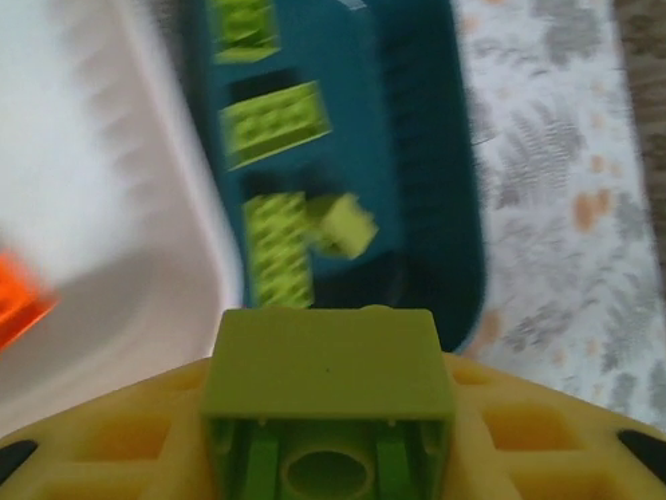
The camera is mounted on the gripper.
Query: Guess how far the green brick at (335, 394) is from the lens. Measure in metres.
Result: The camera is 0.068 m from the green brick at (335, 394).
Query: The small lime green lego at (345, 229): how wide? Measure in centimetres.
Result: 3.2 cm or so.
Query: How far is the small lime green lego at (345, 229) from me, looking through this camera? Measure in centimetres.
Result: Close to 29.1 cm.
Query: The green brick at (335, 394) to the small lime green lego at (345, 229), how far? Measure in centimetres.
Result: It's about 22.3 cm.
